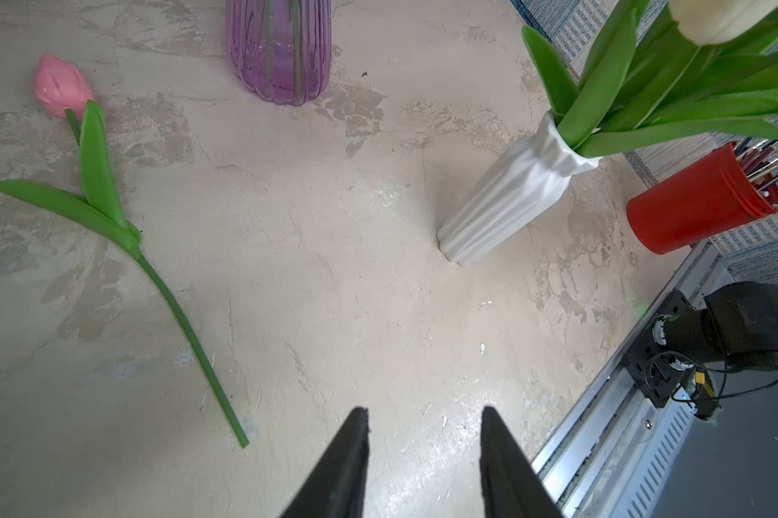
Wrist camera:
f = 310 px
Question: Is the white vase most distant from the left or right edge of the photo?
Answer: left

Question: Is a leftward sweep from the image centre the one that risks meeting the white vase?
Answer: no

